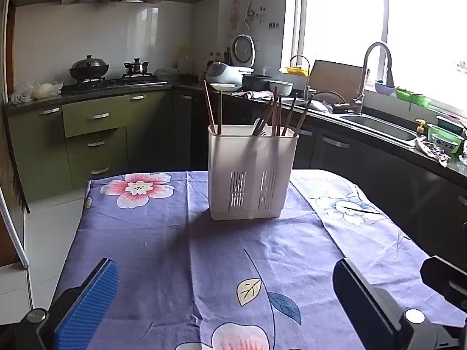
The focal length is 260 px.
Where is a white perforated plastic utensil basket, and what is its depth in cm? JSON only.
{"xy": [249, 169], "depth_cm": 41.8}
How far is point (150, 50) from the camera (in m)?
2.157
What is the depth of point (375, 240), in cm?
42.1
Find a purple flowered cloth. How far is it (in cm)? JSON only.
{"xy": [226, 337], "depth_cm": 25.7}
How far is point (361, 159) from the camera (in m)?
0.896
